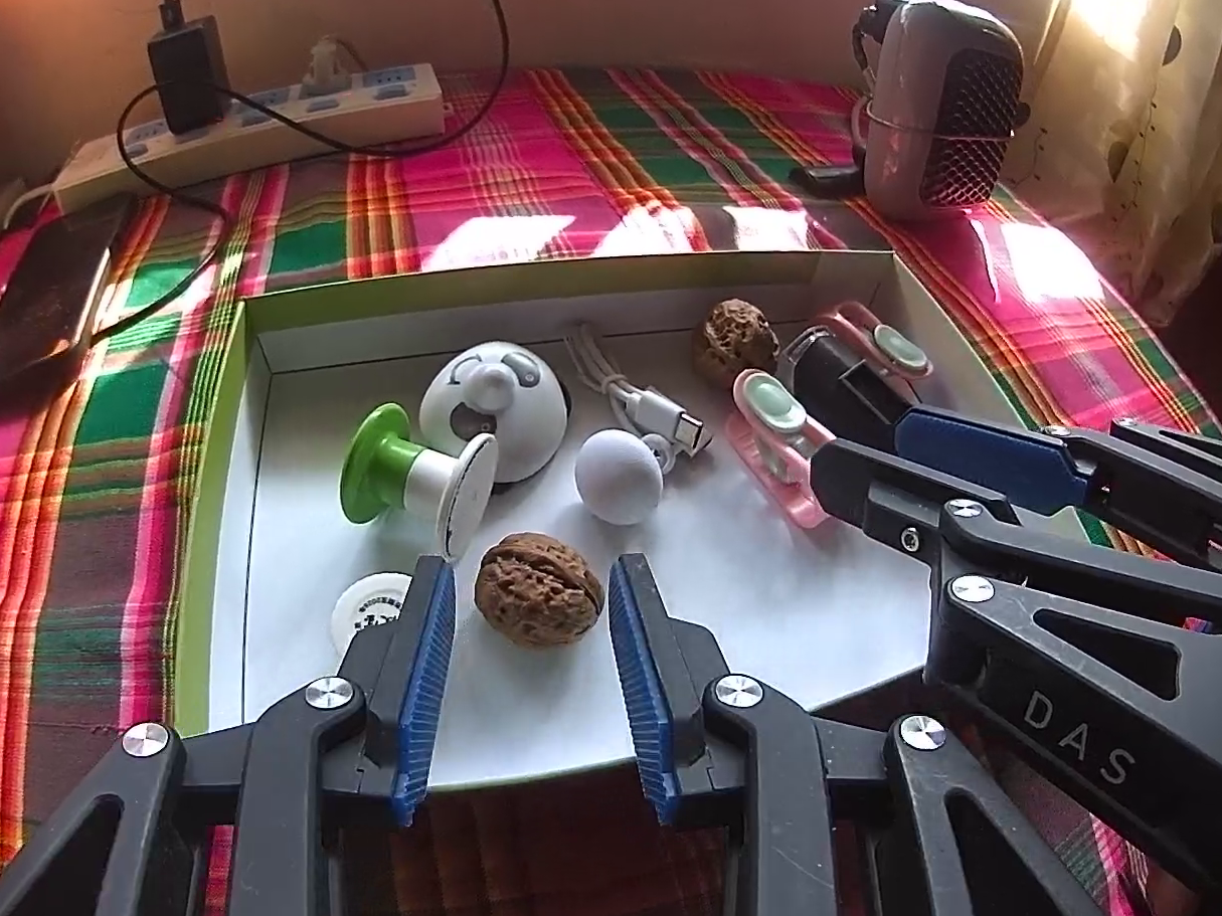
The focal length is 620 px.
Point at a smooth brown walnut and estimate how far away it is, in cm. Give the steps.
Location: (538, 601)
Endpoints: (494, 545), (578, 638)
Size in the image = sqrt((578 - 494)**2 + (638 - 545)**2) = 125 px
Real size ~ 2.9 cm
Depth = focal length * real size / size in the image = 620 * 2.9 / 125 = 14.4 cm
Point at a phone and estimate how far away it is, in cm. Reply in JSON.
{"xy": [43, 307], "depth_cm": 22.0}
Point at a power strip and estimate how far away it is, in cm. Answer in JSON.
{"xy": [385, 117], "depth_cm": 31.9}
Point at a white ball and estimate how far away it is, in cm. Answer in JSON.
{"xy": [615, 476], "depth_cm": 15.8}
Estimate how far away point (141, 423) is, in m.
0.192
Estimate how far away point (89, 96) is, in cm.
34.5
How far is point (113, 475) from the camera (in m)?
0.178
